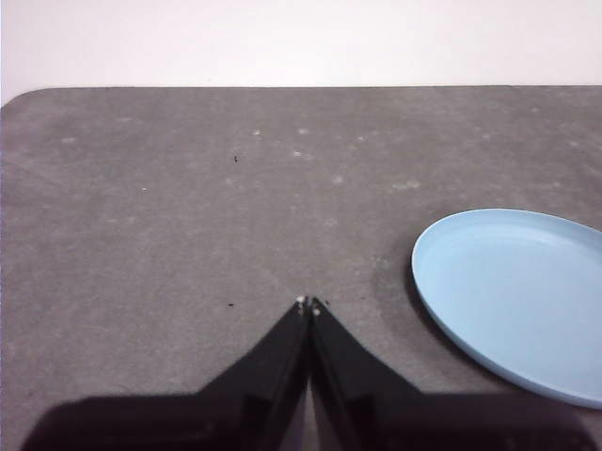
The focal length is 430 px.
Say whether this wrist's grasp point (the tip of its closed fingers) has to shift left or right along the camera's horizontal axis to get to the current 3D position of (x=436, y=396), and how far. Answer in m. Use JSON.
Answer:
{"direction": "right", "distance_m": 0.016}

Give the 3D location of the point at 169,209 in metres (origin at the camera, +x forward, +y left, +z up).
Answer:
(0.421, 0.136, 0.017)

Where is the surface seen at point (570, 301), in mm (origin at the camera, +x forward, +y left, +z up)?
(328, -200, -57)

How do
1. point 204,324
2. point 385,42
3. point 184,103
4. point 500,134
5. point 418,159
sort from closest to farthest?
point 204,324 → point 418,159 → point 500,134 → point 184,103 → point 385,42

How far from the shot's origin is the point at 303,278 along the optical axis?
0.346 m

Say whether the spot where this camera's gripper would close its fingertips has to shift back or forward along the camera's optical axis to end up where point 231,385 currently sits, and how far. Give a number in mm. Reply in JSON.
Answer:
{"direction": "back", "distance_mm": 42}

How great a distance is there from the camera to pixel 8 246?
36.5 cm

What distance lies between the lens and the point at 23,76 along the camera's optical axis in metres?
0.686

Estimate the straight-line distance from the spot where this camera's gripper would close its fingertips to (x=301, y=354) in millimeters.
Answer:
20

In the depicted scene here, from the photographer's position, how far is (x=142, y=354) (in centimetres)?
28.0

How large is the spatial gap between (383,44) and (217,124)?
0.330 metres

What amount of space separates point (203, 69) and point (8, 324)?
0.534m

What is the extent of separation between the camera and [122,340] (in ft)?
0.947

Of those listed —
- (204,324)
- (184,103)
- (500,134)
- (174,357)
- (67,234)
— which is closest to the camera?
(174,357)

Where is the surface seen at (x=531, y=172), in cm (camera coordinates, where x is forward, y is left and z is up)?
(51.1, -26.6, 6.4)

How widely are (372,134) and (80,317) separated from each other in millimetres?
424

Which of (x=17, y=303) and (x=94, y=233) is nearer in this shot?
(x=17, y=303)

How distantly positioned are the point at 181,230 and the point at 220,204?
0.056 m

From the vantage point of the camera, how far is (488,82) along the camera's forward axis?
2.588ft

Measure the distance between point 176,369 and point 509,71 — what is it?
77.7 centimetres

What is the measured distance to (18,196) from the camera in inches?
16.88

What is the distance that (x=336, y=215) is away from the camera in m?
0.423

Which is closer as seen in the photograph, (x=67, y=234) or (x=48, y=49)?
(x=67, y=234)

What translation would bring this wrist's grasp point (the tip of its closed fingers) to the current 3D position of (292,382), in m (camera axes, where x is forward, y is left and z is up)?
(-0.030, 0.004, -0.004)

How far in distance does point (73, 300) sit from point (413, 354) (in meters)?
0.247

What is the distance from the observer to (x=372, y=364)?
0.090 m

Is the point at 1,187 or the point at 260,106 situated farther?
the point at 260,106
